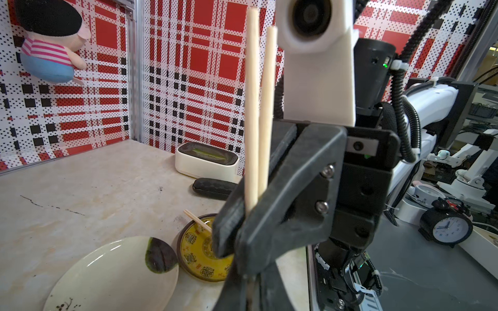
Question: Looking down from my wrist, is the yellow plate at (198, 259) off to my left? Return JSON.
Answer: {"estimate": true}

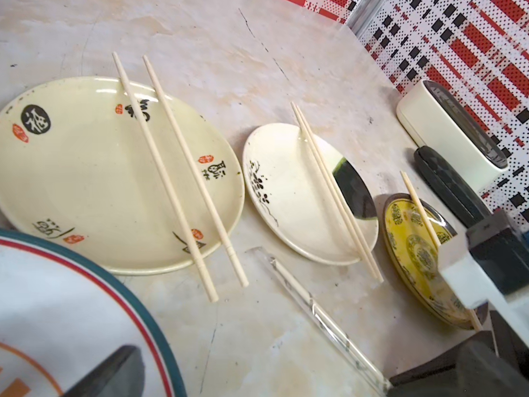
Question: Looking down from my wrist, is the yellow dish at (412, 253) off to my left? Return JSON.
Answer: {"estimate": false}

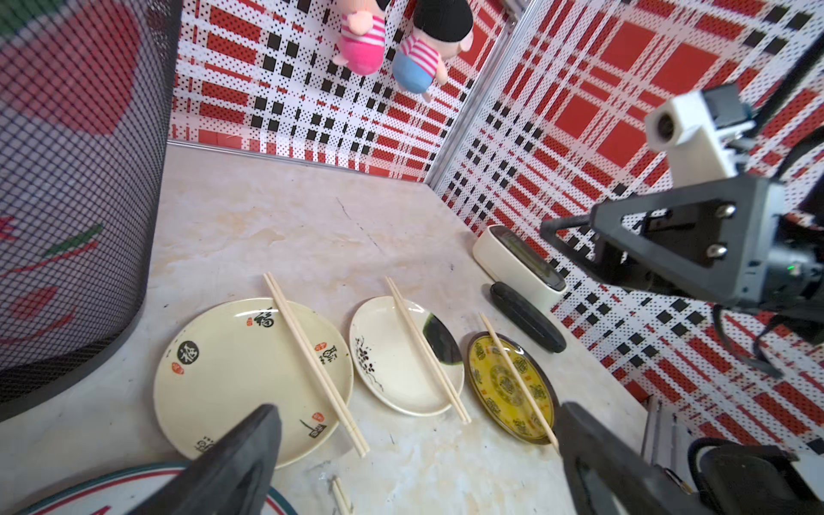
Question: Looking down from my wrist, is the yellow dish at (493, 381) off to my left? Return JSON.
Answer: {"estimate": false}

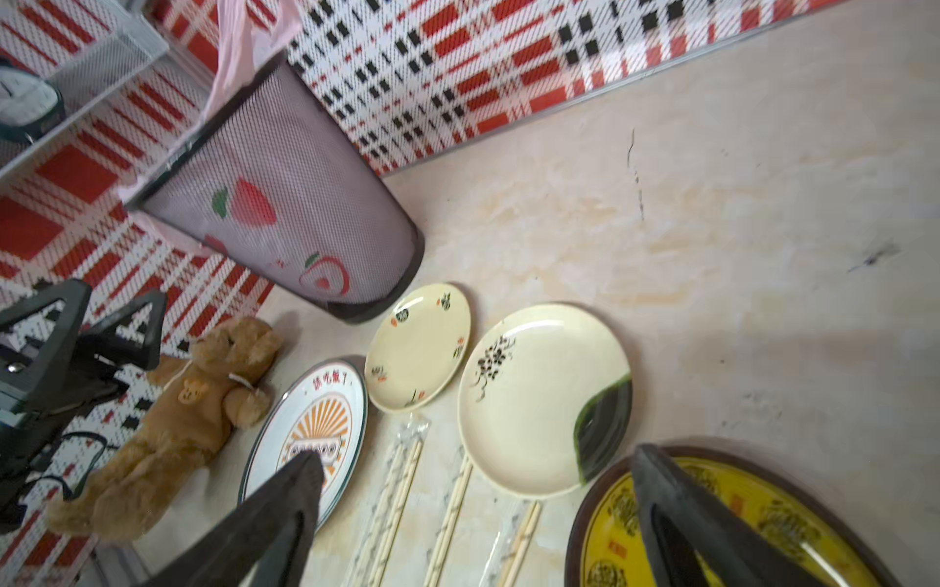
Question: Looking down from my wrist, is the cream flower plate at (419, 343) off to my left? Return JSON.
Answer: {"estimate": true}

